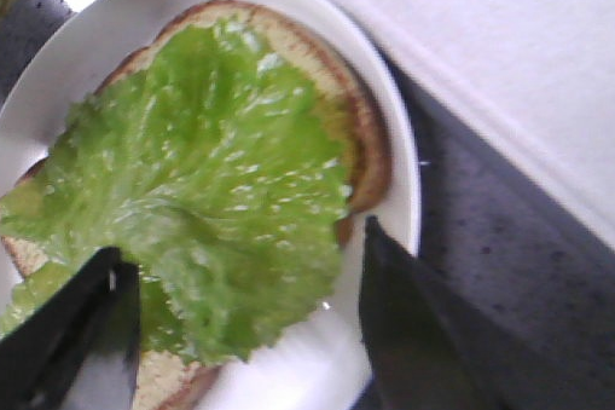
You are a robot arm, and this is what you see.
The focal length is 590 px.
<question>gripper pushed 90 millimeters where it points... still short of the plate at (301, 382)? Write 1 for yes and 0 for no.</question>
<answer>0</answer>
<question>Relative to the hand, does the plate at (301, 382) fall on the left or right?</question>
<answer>Right, I think.</answer>
